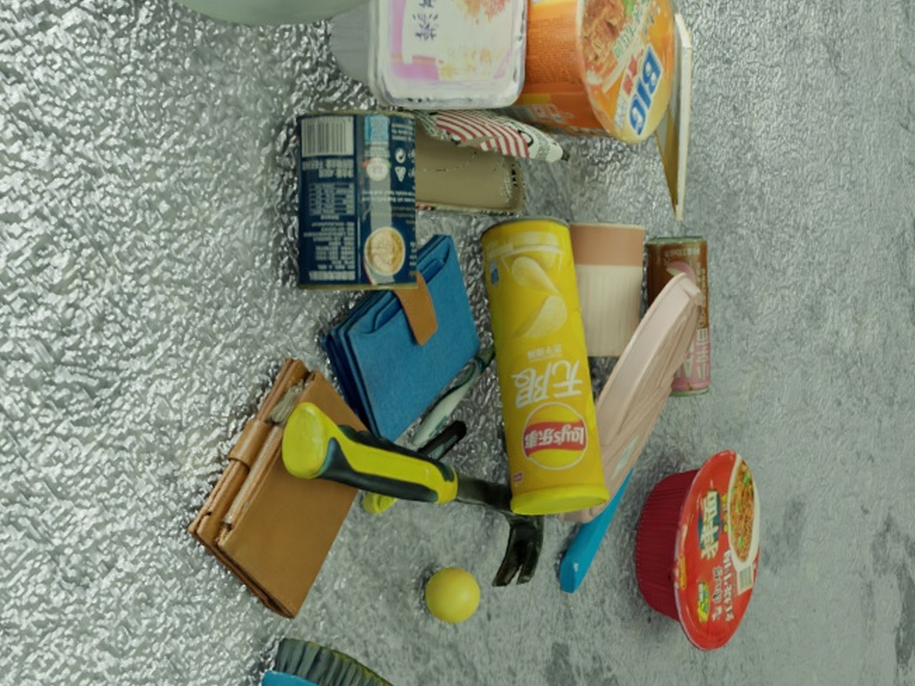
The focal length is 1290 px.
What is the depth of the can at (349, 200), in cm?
80.8
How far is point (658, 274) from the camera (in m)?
1.179
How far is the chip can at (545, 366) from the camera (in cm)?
94.9
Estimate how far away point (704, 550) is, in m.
1.217
